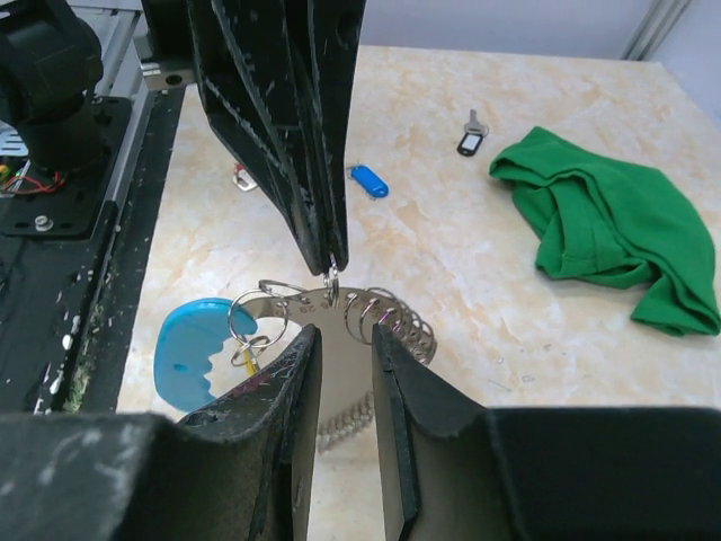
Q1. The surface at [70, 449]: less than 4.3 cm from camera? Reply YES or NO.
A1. YES

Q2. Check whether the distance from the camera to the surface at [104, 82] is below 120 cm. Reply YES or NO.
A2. YES

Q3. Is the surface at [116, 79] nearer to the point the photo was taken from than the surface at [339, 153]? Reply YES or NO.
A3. NO

